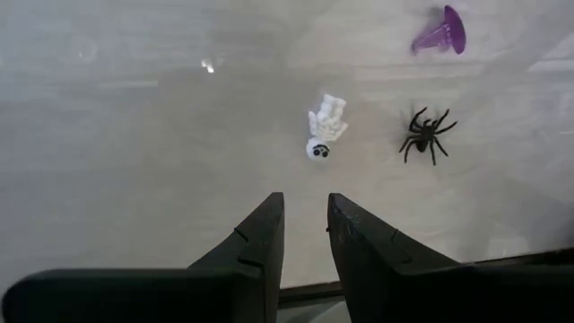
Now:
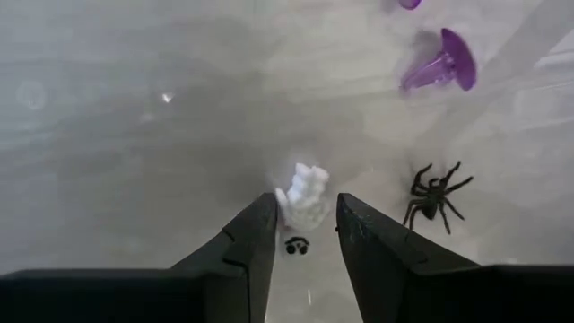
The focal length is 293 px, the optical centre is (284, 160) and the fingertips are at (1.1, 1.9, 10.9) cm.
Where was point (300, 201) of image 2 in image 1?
[325, 119]
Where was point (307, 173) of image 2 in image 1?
[331, 101]
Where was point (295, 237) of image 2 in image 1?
[320, 144]
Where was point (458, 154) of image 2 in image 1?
[448, 104]
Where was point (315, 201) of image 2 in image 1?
[335, 120]
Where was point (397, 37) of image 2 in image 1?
[412, 8]
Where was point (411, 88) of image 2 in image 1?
[418, 49]
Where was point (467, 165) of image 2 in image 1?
[454, 113]
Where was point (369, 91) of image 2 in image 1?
[384, 49]
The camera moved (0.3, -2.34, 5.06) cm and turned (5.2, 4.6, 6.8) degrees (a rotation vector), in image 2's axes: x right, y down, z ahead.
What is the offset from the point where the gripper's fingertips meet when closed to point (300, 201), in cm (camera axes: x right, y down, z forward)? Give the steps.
Same point in image 1: (325, 119)
Lens distortion: small
Without the rotation = (325, 119) rotated by (-5.2, -4.6, -6.8) degrees = (298, 143)
Shift in y = 143 - 201 = -58 px
Pixels from centre = 143 - 160 = -17 px
Depth = (focal length * move down - pixels from centre * move ahead) / shift = (293 * (-2.34) - (-17) * 5.06) / (-58) = (-685.62 - (-86.02)) / (-58) = -599.6 / (-58) = 10.3 cm
Right of the camera = (x - centre x) * depth / focal length = (300 - 284) * 10.3 / 293 = 0.6 cm
Down from the camera = (y - centre y) * depth / focal length = (201 - 160) * 10.3 / 293 = 1.4 cm
Offset = (right, down, depth) - fingertips = (0.6, 1.4, 10.3) - (1.1, 1.9, 10.9) = (-0.5, -0.5, -0.6) cm
Between the fingers? yes
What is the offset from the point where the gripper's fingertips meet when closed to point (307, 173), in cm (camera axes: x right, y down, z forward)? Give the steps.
Same point in image 1: (331, 101)
Lens distortion: small
Without the rotation = (331, 101) rotated by (-5.2, -4.6, -6.8) degrees = (301, 125)
Shift in y = 125 - 173 = -48 px
Pixels from centre = 125 - 160 = -35 px
Depth = (focal length * move down - pixels from centre * move ahead) / shift = (293 * (-2.34) - (-35) * 5.06) / (-48) = (-685.62 - (-177.1)) / (-48) = -508.52 / (-48) = 10.6 cm
Right of the camera = (x - centre x) * depth / focal length = (307 - 284) * 10.6 / 293 = 0.8 cm
Down from the camera = (y - centre y) * depth / focal length = (173 - 160) * 10.6 / 293 = 0.5 cm
Offset = (right, down, depth) - fingertips = (0.8, 0.5, 10.6) - (1.1, 1.9, 10.9) = (-0.3, -1.4, -0.3) cm
Between the fingers? maybe
